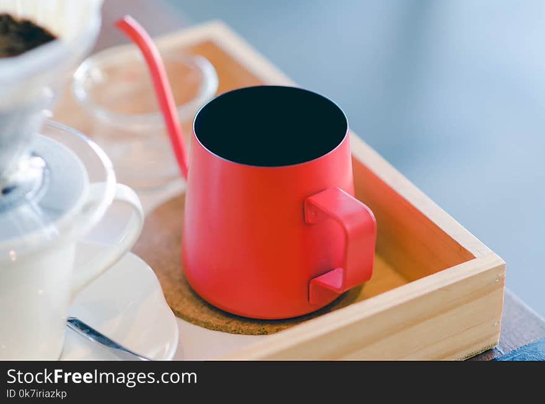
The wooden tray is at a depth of 576 mm.
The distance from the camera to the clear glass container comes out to 728 mm.
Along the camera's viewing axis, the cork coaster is 575 mm out.
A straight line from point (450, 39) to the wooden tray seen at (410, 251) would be 345 mm long.
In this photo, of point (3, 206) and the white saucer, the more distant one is the white saucer.
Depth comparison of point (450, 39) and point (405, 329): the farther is point (450, 39).
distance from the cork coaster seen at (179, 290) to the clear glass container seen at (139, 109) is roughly 185 mm
